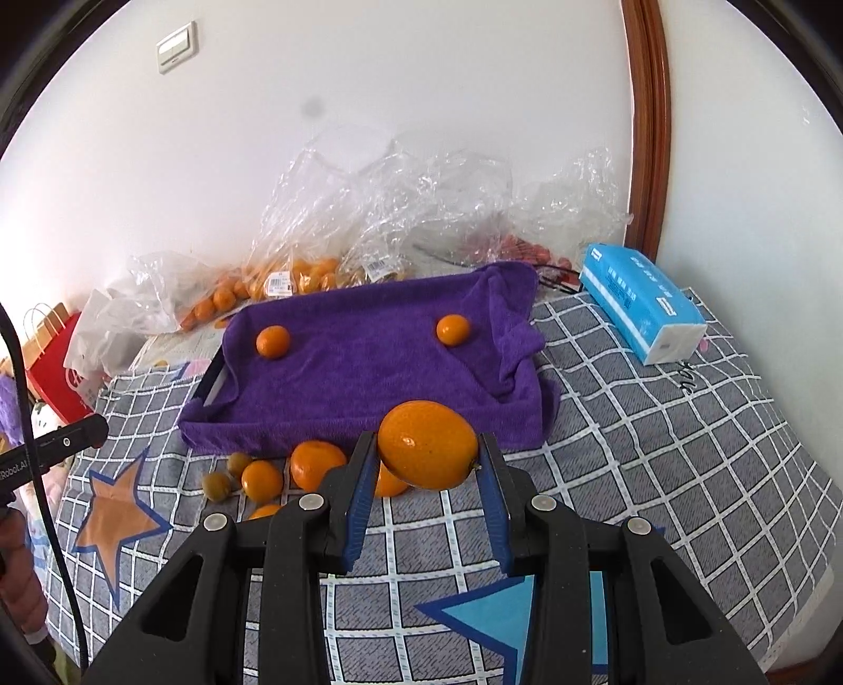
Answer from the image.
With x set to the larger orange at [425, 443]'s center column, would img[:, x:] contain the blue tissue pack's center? yes
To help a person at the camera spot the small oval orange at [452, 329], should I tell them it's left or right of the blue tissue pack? left
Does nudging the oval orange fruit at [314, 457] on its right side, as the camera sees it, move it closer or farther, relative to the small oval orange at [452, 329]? farther
